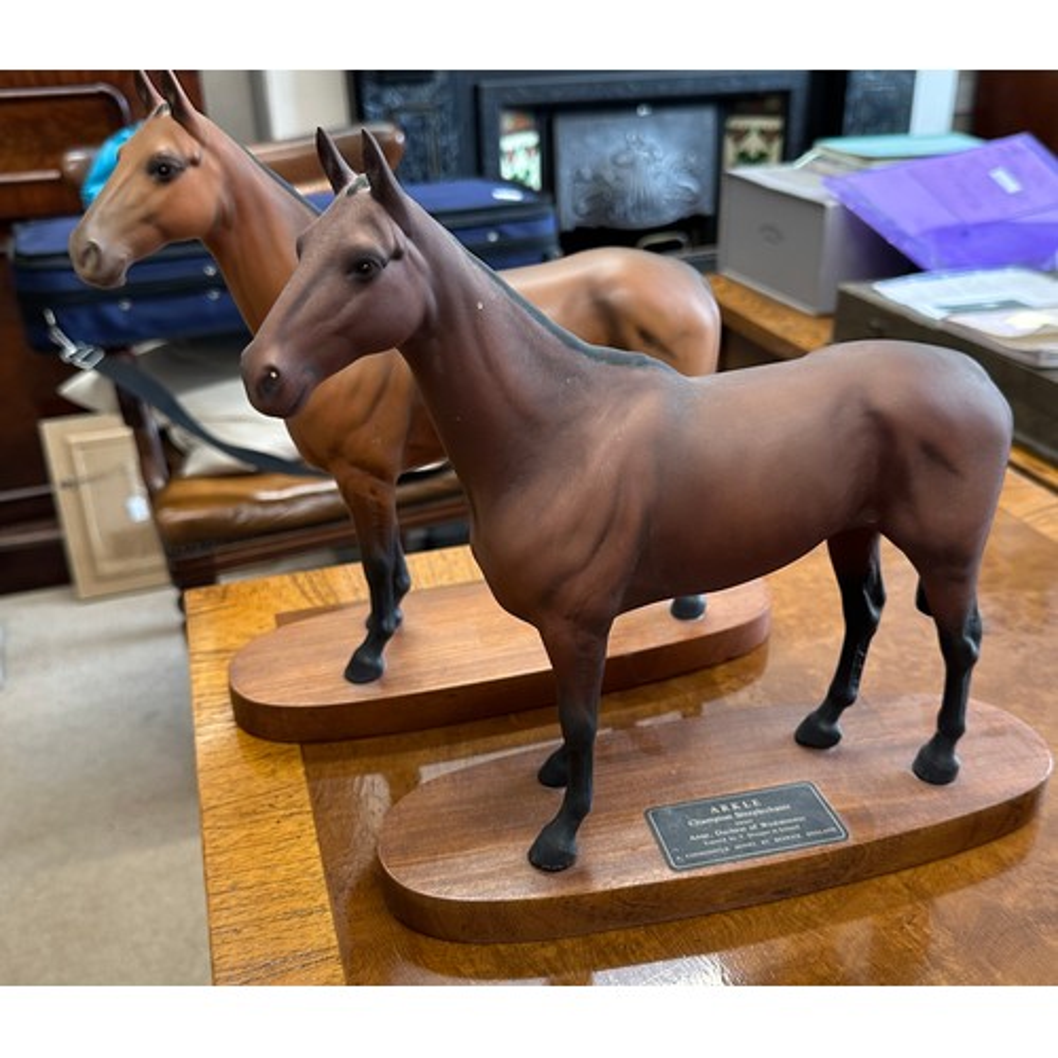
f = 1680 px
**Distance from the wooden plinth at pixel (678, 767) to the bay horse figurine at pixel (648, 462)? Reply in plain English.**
The direct distance between the bay horse figurine at pixel (648, 462) and the wooden plinth at pixel (678, 767) works out to 159 millimeters.

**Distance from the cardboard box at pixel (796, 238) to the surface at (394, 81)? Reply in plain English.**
The direct distance between the surface at (394, 81) and the cardboard box at pixel (796, 238) works out to 374 millimeters.

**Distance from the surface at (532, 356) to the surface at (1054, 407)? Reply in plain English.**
The direct distance between the surface at (1054, 407) and the surface at (532, 356) works out to 439 millimeters.

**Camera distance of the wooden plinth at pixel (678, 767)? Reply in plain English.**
From the viewpoint of this photo, the wooden plinth at pixel (678, 767) is 785 millimeters away.

